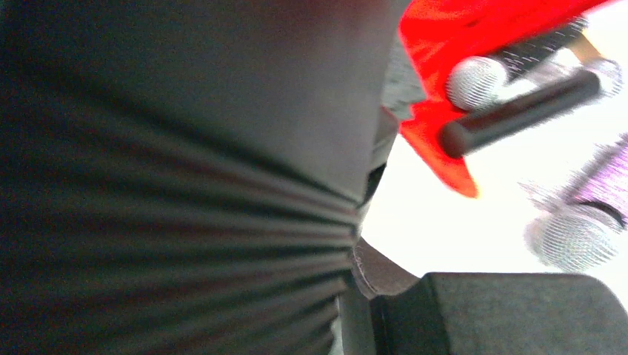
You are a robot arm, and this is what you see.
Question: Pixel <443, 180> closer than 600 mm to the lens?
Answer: yes

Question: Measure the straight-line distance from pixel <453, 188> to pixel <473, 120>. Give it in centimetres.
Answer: 6.2 cm

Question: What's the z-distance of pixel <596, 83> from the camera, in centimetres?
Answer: 32.1 cm

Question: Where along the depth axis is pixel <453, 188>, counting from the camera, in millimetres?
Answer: 283 mm

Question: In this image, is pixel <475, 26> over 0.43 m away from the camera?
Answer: no

